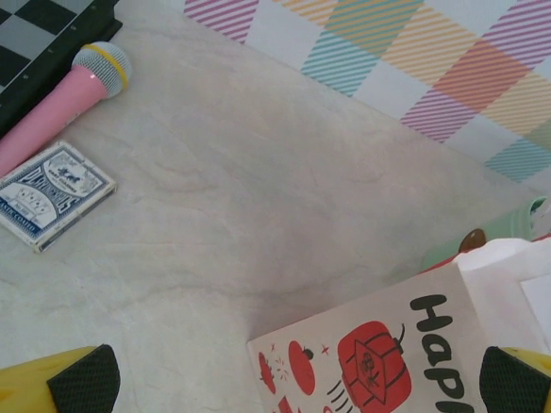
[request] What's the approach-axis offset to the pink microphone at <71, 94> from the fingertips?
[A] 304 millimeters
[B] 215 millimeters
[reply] [A]
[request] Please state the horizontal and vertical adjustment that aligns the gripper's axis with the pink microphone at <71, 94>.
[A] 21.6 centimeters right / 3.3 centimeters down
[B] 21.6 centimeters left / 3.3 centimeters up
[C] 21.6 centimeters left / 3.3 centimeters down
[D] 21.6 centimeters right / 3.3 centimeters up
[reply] [B]
